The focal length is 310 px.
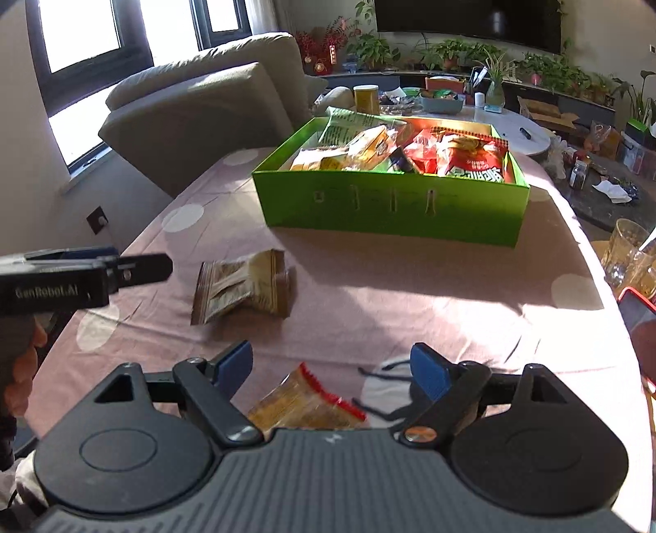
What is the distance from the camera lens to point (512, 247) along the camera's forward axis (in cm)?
26.6

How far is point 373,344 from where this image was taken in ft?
0.701

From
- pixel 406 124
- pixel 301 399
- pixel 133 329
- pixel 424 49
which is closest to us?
pixel 301 399

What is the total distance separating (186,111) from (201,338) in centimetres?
58.1

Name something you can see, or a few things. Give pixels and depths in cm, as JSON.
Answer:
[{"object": "pink cloth", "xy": [410, 312], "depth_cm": 23.0}]

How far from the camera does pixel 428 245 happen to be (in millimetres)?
284

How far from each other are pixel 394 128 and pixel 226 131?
43.4cm

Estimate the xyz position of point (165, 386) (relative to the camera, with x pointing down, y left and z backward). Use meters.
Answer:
(0.036, 0.052, -0.081)

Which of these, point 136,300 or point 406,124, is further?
point 406,124

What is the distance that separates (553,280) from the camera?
0.227 metres

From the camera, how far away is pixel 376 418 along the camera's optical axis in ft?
0.565

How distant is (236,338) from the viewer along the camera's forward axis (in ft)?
0.757

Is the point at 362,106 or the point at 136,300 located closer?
the point at 136,300

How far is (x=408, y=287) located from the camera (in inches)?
9.81

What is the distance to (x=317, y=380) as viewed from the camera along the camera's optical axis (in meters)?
0.183

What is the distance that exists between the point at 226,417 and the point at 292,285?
208mm

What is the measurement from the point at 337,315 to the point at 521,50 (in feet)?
9.065

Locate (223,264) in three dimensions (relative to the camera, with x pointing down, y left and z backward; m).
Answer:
(-0.008, 0.099, -0.269)
